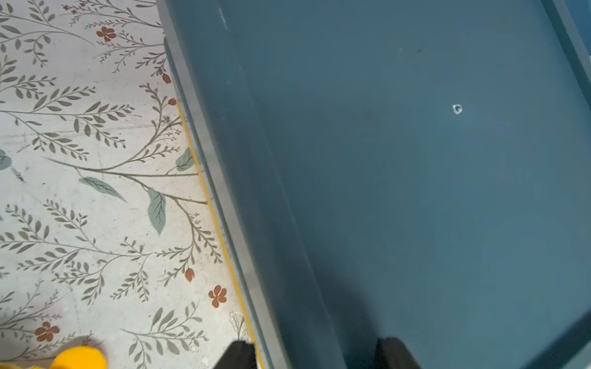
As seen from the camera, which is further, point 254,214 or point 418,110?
point 418,110

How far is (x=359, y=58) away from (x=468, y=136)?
5.3cm

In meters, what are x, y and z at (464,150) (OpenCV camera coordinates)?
(0.067, -0.013, 0.119)

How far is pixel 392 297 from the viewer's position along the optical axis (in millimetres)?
101

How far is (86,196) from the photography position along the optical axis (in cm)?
28.6

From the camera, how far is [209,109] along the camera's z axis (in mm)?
94

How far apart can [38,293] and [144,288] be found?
0.073 meters

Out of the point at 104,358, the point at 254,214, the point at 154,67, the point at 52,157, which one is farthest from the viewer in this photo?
the point at 154,67

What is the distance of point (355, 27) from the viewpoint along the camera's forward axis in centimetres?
11.7

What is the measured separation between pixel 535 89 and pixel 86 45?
358mm

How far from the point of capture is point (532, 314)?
11.3 centimetres

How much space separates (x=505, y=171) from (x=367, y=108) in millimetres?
65

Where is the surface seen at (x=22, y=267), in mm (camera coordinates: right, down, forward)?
(-210, 60, 266)

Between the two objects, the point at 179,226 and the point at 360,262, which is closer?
the point at 360,262

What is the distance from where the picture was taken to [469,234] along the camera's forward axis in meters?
0.113

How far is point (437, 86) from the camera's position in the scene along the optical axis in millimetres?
121

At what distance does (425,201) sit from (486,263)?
3.2 cm

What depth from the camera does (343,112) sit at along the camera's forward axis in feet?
0.358

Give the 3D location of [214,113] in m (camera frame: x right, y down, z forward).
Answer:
(-0.023, -0.019, 0.094)

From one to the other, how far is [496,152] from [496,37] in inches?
2.05

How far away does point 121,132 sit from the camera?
0.992 feet

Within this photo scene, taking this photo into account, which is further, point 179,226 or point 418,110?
point 179,226

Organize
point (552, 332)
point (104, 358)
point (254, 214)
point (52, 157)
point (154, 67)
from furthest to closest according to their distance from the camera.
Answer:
point (154, 67)
point (52, 157)
point (104, 358)
point (552, 332)
point (254, 214)
